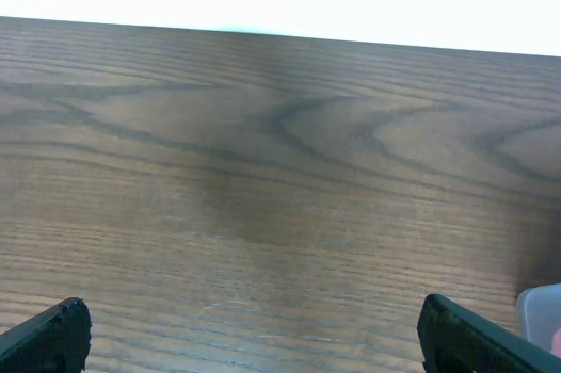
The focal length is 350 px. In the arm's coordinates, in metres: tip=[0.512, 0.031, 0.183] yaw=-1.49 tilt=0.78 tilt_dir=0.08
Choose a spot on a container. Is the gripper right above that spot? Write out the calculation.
Container: pixel (550, 312)
Spot straight below the gripper: (243, 309)
Offset right in the image ≈ 0.224 m
Offset up in the image ≈ 0.000 m
Image right, in the arm's axes = (cos(yaw), sin(yaw)) = (cos(-1.49), sin(-1.49)) = (0.081, -0.997)
Image up, in the arm's axes = (-sin(yaw), cos(yaw)) = (0.997, 0.081)
Move = offset right · image right + offset up · image up = 0.224 · (0.081, -0.997) + 0.000 · (0.997, 0.081) = (0.018, -0.223) m
Target = tip + move = (0.512, 0.031) + (0.018, -0.223) = (0.530, -0.192) m
Distance to move = √(0.018² + (-0.223)²) = 0.224 m
Lined up (within 0.02 m)? 0.224 ≥ 0.02, so no
